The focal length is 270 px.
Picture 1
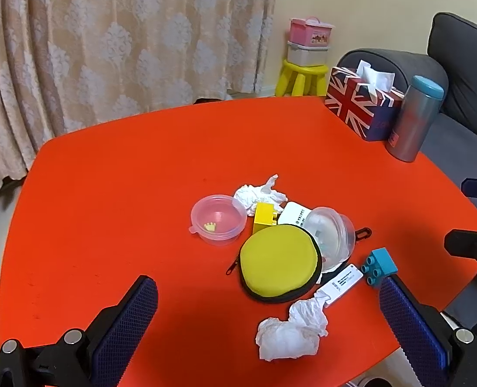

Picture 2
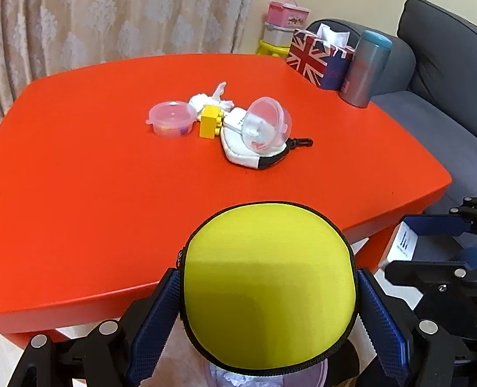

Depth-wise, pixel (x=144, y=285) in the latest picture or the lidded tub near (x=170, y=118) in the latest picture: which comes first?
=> Pixel (x=144, y=285) in the latest picture
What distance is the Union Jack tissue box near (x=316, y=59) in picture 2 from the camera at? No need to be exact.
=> 0.50 meters
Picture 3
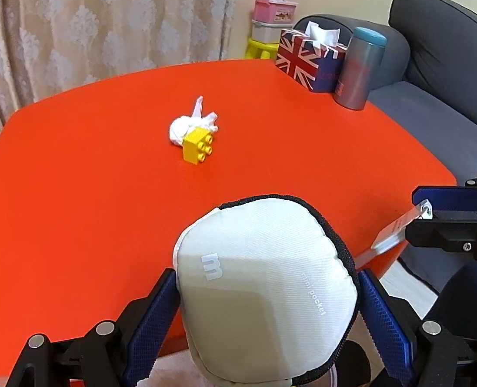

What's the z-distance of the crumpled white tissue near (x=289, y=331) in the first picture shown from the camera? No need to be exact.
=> 0.19 meters
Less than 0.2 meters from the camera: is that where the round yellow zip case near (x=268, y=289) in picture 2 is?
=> Yes
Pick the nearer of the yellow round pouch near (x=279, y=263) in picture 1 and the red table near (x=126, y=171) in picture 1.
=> The yellow round pouch
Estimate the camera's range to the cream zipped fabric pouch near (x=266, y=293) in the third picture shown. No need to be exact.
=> 0.10 meters
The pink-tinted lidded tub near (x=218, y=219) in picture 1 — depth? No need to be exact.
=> 0.30 meters
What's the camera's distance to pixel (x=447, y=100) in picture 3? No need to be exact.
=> 0.76 meters
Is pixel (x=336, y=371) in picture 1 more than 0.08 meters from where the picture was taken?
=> Yes
